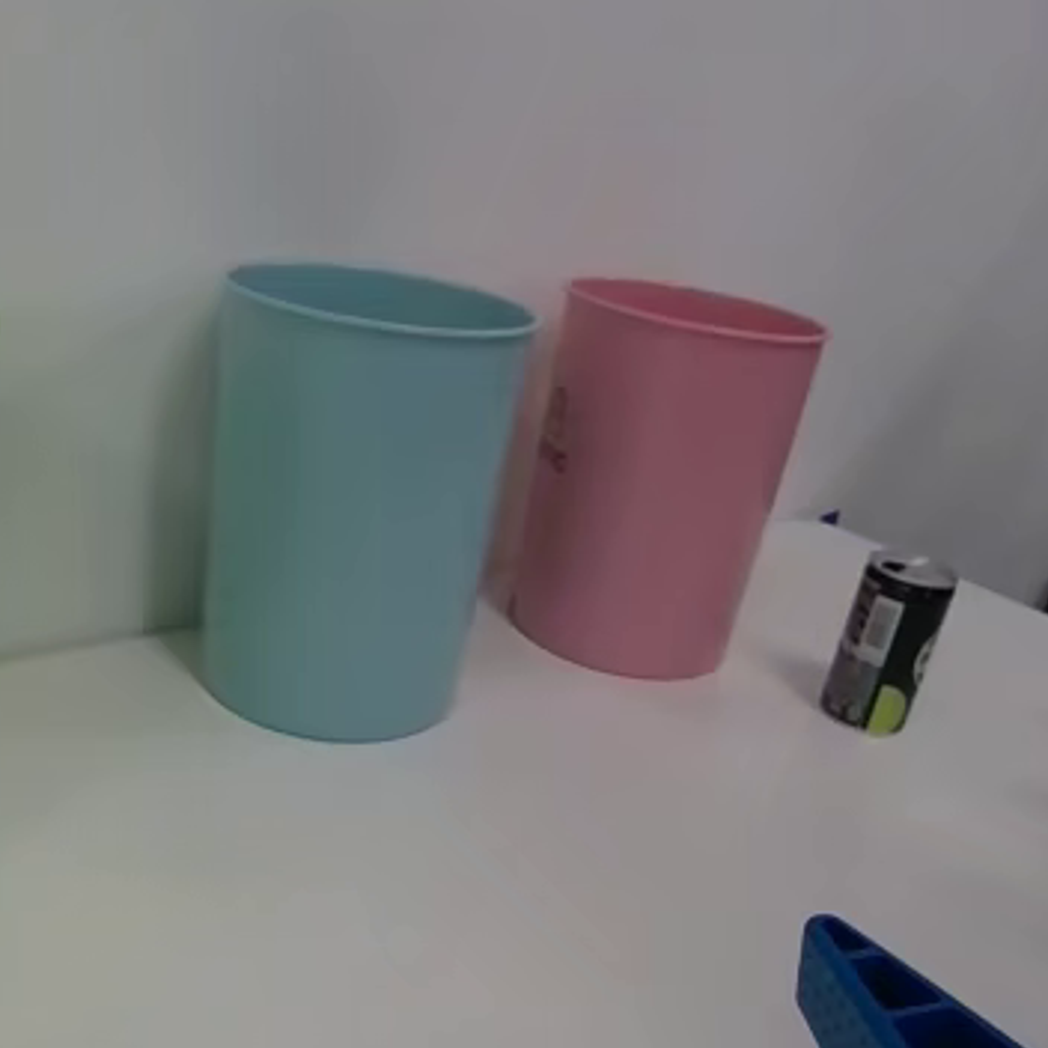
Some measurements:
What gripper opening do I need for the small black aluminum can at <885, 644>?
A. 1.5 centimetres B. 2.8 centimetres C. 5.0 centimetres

C.

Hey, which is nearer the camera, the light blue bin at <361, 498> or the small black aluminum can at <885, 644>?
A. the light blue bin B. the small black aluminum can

A.

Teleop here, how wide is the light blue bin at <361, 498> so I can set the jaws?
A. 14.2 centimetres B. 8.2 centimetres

A.

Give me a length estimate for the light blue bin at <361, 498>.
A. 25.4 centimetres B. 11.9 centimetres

A.

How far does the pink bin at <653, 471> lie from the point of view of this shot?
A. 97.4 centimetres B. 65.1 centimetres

B.

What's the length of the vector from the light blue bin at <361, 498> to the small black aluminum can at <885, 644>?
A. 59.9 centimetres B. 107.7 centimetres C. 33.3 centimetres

C.

